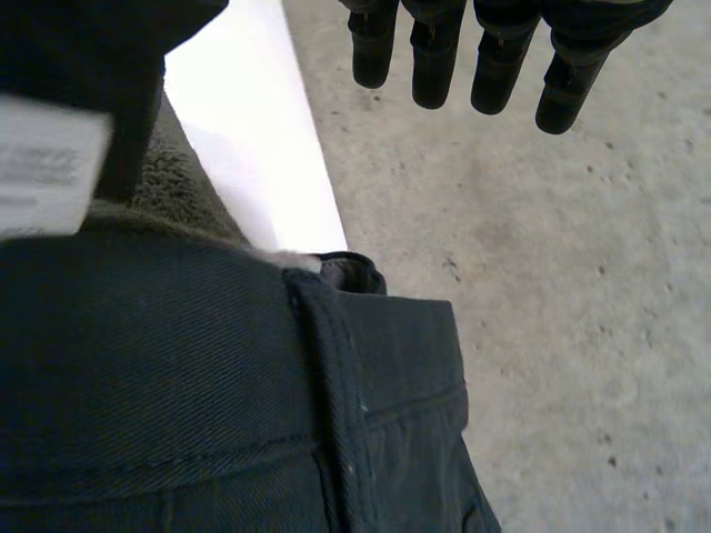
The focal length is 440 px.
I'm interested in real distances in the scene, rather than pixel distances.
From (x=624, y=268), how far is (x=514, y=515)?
28.8 cm

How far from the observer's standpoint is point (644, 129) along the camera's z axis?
41.2cm

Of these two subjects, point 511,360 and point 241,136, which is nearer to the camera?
point 241,136

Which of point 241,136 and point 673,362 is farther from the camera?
point 673,362

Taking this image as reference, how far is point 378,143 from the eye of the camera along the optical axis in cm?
49.7

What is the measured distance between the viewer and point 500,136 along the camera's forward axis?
17.91 inches

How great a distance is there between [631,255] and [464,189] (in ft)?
0.570

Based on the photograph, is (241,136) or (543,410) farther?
(543,410)

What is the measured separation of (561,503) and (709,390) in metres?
0.183

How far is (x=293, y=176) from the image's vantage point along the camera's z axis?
40.2cm

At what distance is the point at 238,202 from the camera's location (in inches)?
11.54

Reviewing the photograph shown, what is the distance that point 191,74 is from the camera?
27.9cm

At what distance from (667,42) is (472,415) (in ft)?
1.360

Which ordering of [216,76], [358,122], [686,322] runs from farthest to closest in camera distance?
[358,122], [686,322], [216,76]

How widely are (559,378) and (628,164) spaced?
22.2cm

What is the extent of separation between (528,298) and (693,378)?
0.538ft

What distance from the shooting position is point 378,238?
50.5 centimetres

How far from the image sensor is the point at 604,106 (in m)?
0.422

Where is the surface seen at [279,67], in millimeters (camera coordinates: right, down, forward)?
(-73, -198, 442)

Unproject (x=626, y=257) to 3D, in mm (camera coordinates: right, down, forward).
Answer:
(267, -6, 423)

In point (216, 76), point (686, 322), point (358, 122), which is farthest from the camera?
point (358, 122)

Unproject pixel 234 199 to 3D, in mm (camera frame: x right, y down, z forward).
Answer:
(-77, -42, 290)

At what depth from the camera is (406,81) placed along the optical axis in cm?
48.2
